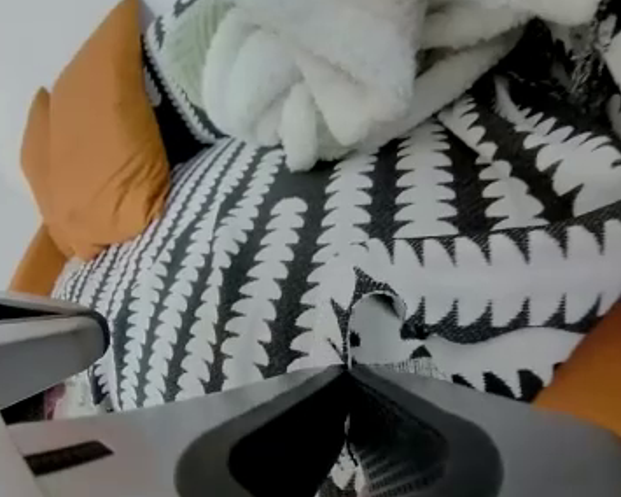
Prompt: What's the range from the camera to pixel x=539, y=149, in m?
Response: approximately 0.110 meters

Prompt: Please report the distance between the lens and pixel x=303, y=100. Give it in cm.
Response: approximately 22.1 centimeters

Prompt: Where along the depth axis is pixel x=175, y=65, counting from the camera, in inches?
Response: approximately 11.3 inches

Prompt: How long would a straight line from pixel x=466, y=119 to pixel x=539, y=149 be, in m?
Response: approximately 0.075 meters

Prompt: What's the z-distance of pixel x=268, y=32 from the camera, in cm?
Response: approximately 21.0 centimeters

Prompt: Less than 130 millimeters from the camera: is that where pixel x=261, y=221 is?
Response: no

